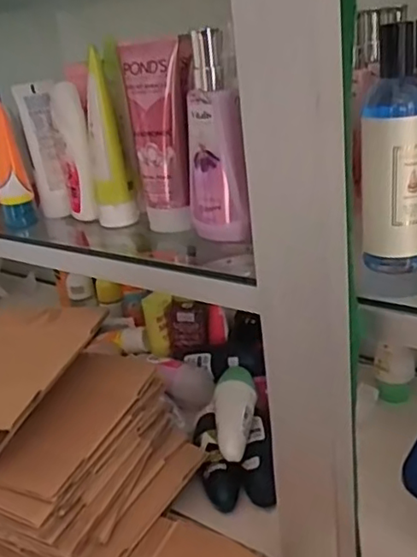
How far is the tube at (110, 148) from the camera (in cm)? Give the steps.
Opposite edges: (91, 46), (121, 228)
Physical span: about 16.6 cm
Apparent span = sqrt((121 - 91)^2 + (228 - 46)^2) = 184 px
Focal length: about 600 px
Depth = focal length * physical span / apparent span = 600 * 16.6 / 184 = 54.1 cm
